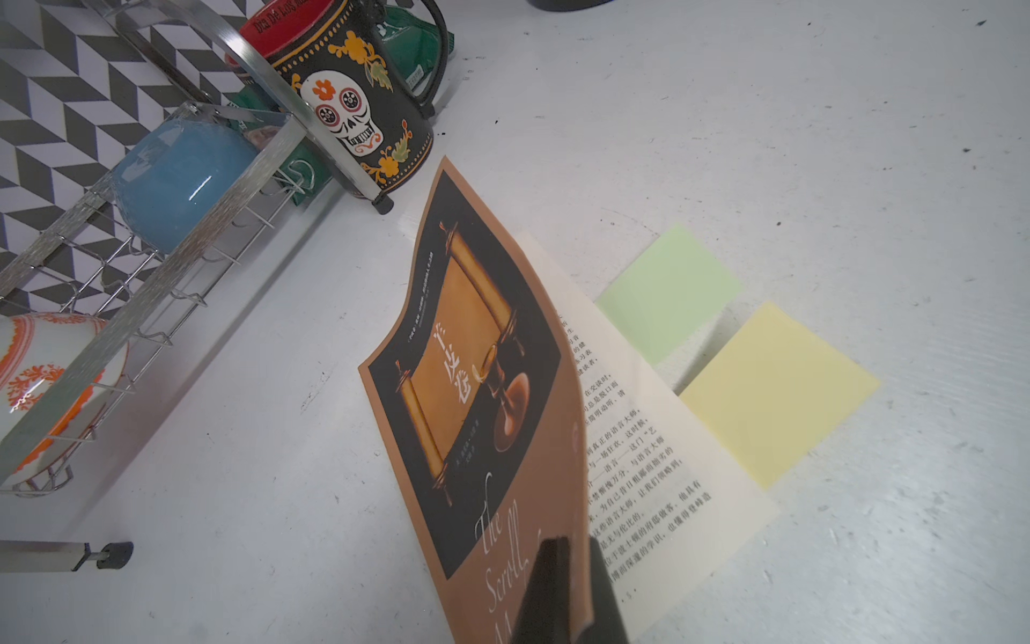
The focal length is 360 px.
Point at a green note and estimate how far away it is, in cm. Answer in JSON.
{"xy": [668, 293], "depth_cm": 20.2}
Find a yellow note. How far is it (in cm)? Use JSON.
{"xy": [781, 390], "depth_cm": 16.7}
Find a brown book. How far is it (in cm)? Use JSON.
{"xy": [473, 357], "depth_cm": 19.2}
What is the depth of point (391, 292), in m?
0.27
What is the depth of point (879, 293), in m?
0.17
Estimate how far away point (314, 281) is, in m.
0.31
